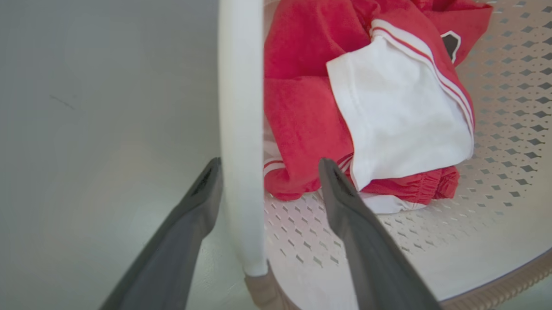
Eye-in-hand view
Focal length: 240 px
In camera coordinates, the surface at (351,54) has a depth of 14 cm.
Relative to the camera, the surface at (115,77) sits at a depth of 21 cm.
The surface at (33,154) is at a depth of 19 cm.
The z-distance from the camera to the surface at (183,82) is 23 cm.
